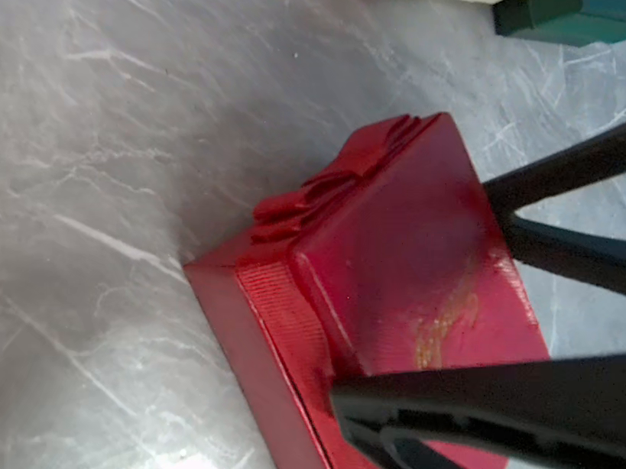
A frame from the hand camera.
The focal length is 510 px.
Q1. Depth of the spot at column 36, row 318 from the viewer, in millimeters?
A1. 117 mm

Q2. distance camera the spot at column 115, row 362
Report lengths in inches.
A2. 5.2 in

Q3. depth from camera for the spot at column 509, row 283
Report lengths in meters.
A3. 0.177 m

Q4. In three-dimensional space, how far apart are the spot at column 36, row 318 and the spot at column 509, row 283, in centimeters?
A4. 13.8 cm

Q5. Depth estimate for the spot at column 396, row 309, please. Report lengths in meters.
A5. 0.134 m

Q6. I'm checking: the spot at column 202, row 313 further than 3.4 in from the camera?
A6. yes

